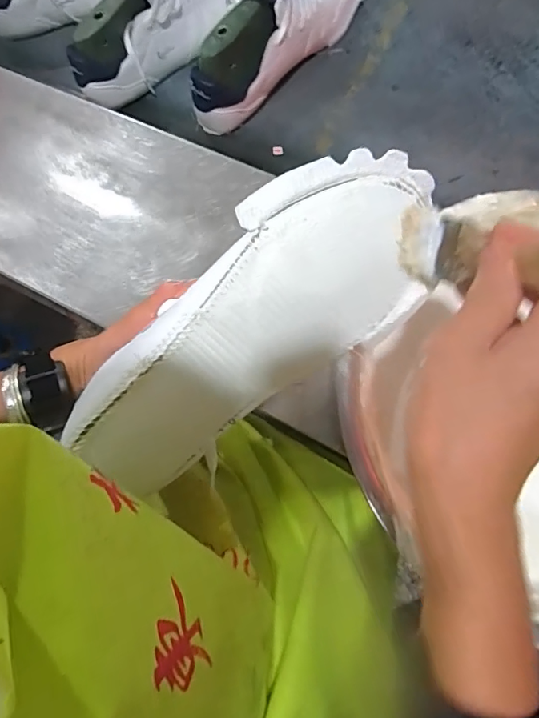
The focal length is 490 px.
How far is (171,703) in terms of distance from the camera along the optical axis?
20.0 cm

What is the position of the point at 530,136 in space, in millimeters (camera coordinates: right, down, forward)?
(310, -273, 568)

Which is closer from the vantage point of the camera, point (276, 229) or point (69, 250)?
point (276, 229)

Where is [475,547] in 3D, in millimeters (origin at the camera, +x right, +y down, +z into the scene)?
(77, 69, 202)

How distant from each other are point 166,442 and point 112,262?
1.016ft

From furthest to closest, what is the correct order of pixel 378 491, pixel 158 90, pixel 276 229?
pixel 158 90 → pixel 378 491 → pixel 276 229

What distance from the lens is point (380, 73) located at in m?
0.590

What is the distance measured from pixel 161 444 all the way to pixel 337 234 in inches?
6.61

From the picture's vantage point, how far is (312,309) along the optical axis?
0.953 ft

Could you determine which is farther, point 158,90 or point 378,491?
point 158,90

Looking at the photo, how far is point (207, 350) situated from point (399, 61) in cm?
52.7

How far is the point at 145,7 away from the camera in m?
0.532

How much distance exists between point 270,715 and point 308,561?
0.103 meters

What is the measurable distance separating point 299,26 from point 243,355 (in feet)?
1.524

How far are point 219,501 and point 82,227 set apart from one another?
368 millimetres

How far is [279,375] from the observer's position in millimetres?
307

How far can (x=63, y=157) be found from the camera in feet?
1.842

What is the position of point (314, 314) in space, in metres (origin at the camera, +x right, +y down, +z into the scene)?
(0.025, -0.030, 0.292)

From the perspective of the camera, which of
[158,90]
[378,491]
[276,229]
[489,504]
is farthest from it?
[158,90]

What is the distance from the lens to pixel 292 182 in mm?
271

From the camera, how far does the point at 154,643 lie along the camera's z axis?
20.5cm

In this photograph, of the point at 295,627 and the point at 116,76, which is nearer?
the point at 295,627

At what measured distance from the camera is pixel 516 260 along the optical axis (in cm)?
21.6
